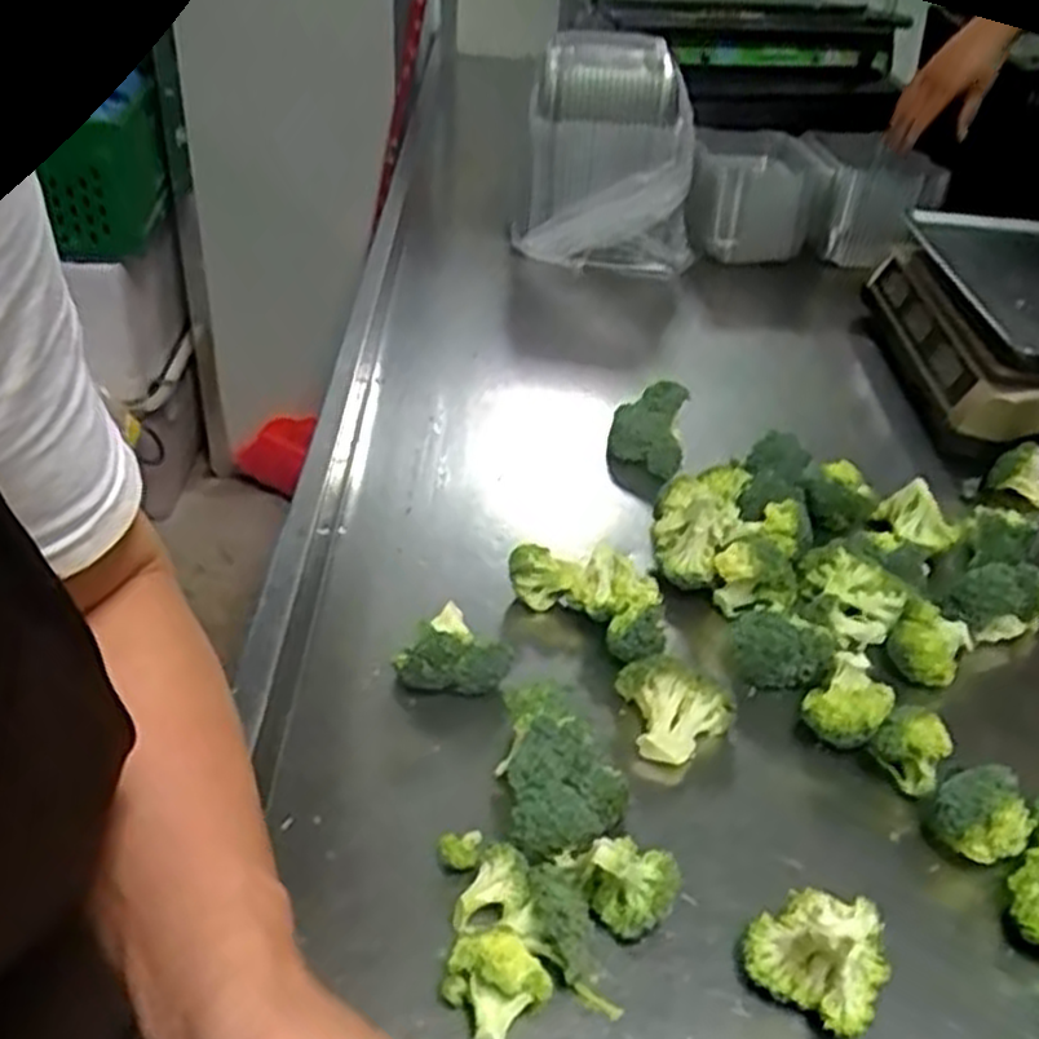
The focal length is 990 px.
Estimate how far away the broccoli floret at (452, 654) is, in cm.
61.6
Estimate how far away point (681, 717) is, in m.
0.565
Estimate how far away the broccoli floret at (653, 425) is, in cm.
83.1
